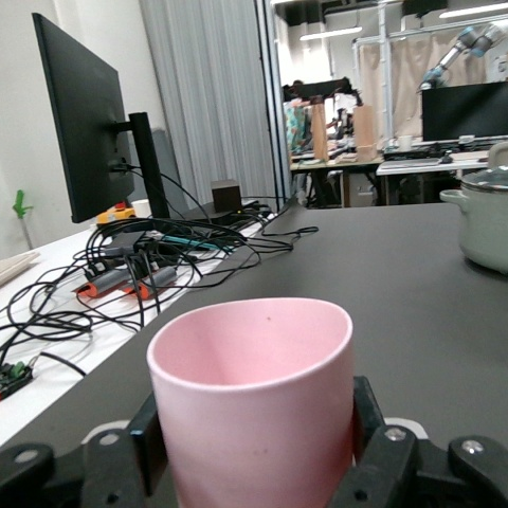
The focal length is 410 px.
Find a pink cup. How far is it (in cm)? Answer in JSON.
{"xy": [277, 392], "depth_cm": 10.2}
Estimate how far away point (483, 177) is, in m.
0.661
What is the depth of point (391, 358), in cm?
45.4
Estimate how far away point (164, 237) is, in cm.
90.2
